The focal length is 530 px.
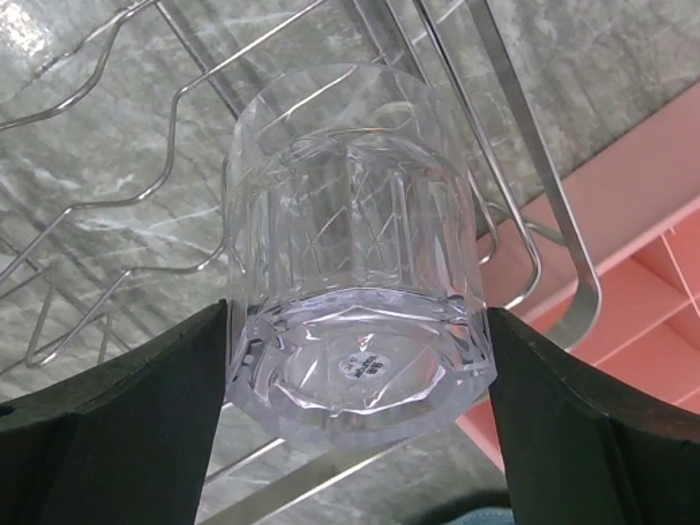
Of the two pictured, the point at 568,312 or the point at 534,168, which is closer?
the point at 568,312

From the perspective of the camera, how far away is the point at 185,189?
25.2 cm

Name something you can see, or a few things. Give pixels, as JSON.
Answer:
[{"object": "clear glass", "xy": [354, 240]}]

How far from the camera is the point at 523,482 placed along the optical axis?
0.350ft

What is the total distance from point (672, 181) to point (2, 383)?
0.340 m

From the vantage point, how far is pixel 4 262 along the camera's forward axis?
258 millimetres

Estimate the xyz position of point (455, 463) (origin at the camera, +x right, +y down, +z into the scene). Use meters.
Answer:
(0.073, 0.139, 0.366)

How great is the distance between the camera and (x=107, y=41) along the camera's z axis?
0.716 ft

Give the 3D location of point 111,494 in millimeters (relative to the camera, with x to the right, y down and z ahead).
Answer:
(-37, 36, 84)

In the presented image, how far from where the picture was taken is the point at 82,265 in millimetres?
263

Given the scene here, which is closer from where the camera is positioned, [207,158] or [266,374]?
[266,374]

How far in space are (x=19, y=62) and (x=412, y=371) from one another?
8.07 inches

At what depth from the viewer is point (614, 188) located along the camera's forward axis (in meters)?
0.236

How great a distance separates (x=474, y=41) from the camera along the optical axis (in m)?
0.238

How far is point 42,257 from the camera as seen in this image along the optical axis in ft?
0.849

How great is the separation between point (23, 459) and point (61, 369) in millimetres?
255

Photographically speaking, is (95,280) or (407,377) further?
(95,280)

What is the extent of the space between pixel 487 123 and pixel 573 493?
0.681ft
